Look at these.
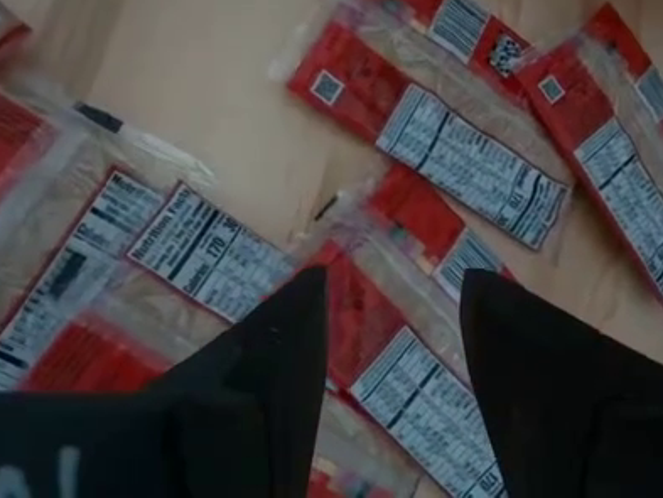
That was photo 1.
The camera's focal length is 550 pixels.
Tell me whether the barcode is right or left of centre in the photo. right
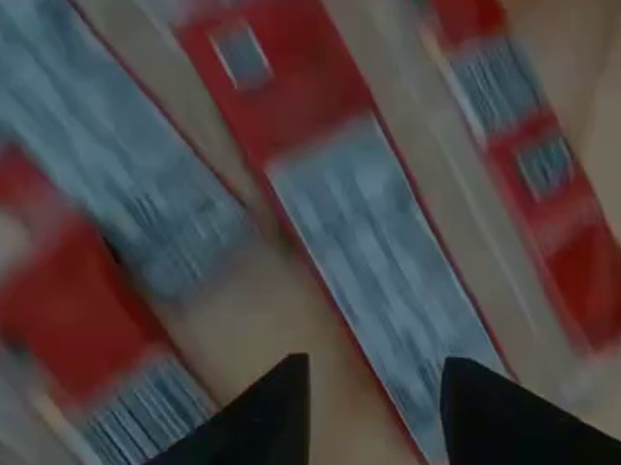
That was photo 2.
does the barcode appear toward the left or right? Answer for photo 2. left
